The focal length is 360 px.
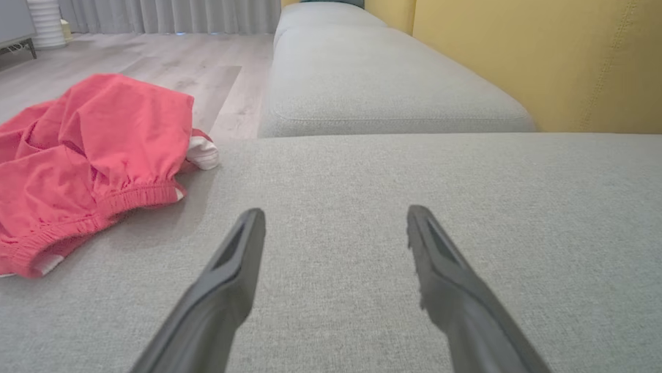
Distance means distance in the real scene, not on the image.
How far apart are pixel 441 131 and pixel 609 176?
332 millimetres

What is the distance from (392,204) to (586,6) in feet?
2.018

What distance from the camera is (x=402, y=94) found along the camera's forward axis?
2.355 ft

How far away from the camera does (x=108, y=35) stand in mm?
3293

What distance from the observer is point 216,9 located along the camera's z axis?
3421mm

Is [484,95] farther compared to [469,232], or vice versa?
[484,95]

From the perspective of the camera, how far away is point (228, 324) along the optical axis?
0.254 feet

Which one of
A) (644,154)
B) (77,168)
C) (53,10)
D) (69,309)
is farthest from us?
(53,10)

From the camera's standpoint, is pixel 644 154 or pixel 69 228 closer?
pixel 69 228

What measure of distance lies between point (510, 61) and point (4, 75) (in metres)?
2.717

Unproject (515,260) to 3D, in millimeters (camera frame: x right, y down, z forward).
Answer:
(143, 57, 274)

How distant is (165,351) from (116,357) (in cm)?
19.4

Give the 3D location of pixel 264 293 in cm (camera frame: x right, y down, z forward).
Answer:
(-4.6, 7.4, 24.9)

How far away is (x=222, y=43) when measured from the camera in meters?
3.044

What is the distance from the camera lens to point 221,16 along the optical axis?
3.458 m

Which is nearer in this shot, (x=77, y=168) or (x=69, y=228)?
(x=69, y=228)

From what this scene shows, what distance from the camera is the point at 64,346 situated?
21.7 centimetres

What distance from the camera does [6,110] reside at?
160.6 cm

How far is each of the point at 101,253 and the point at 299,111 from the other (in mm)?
454

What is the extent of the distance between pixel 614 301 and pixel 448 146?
25.8 centimetres

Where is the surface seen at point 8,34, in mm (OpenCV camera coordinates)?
(-2072, -976, 2220)

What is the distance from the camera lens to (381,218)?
317 mm

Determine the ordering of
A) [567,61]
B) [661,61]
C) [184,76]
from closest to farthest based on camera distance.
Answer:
[661,61]
[567,61]
[184,76]
